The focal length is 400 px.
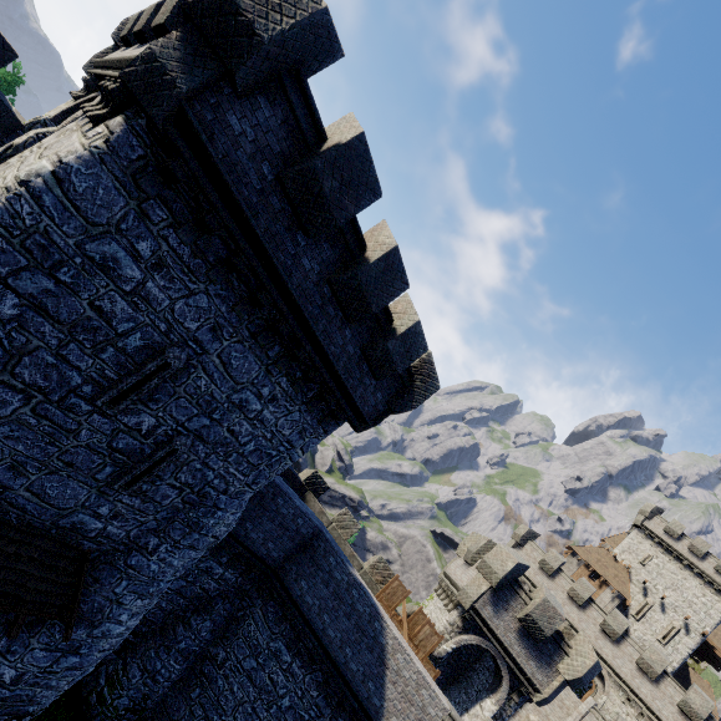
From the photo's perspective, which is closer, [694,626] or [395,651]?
[395,651]

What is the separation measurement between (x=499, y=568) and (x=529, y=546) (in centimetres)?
2152

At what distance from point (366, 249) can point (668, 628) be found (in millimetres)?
53475

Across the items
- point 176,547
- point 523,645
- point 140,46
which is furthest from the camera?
point 523,645

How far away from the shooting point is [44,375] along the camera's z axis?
7518 mm

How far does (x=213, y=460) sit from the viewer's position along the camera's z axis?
1097cm

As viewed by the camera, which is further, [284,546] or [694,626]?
[694,626]

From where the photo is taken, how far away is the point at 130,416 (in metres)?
8.93

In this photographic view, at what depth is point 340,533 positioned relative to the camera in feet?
69.2

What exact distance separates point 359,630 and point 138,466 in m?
12.0

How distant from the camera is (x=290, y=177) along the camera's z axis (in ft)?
24.2

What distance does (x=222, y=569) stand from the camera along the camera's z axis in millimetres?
16242

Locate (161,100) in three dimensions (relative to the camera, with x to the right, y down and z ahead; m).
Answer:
(-3.05, -3.97, 6.04)

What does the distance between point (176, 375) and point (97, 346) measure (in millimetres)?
1705

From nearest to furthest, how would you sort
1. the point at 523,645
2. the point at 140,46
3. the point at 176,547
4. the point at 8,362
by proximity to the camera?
the point at 8,362 → the point at 140,46 → the point at 176,547 → the point at 523,645

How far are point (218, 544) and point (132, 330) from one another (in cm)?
1110

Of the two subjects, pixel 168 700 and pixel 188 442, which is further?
pixel 168 700

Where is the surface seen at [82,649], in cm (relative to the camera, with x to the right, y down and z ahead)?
(-760, 789, 1063)

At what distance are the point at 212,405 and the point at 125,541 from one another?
15.5 feet

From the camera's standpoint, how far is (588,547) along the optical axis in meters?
46.5

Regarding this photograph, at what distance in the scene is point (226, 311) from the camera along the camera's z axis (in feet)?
29.2

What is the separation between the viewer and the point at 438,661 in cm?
1968

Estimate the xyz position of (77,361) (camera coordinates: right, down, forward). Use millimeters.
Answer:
(-5594, 28, 7728)
